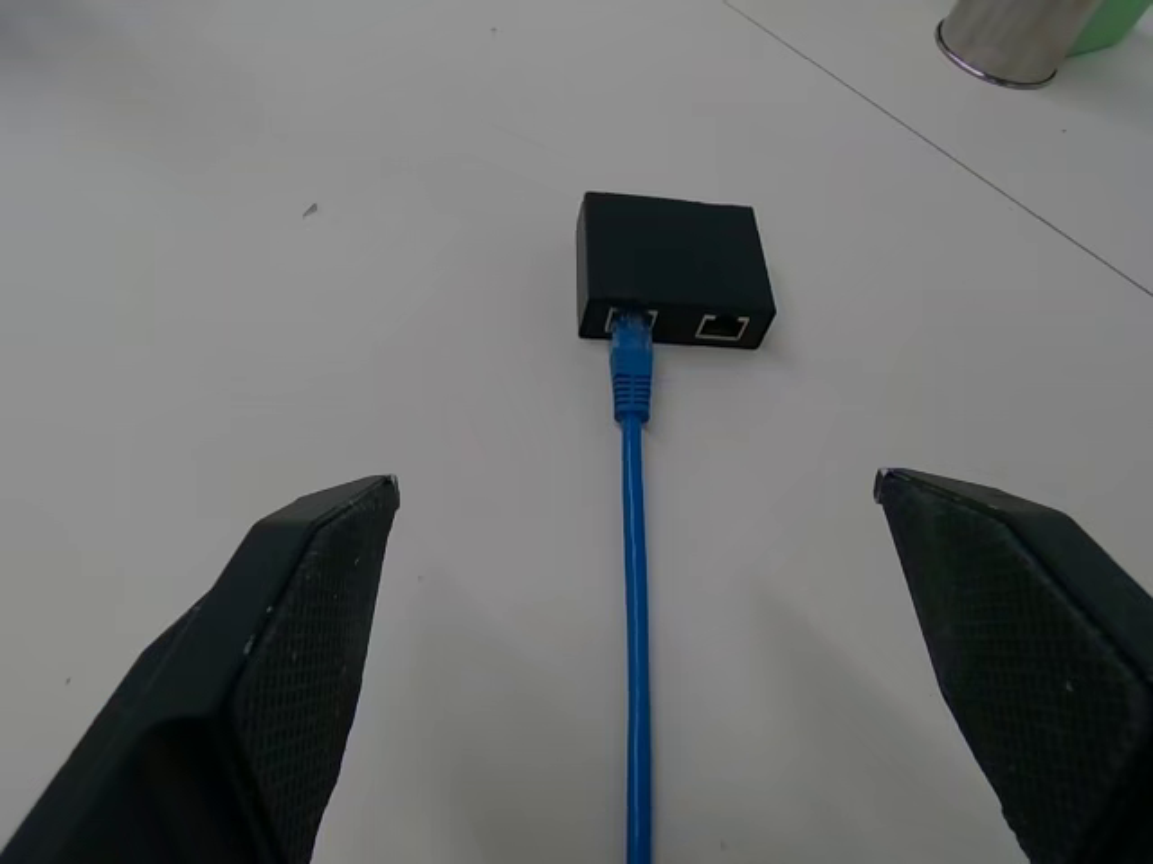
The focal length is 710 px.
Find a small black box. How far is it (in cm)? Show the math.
Pixel: (681, 261)
Edge pixels: (578, 264), (769, 277)
Size in the image = sqrt((769 - 578)^2 + (277 - 264)^2) = 191 px
True size ≈ 5.7 cm
Distance = focal length * true size / size in the image = 710 * 5.7 / 191 = 21.2 cm
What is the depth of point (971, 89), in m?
0.334
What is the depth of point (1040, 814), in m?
0.068
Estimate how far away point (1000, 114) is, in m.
0.325
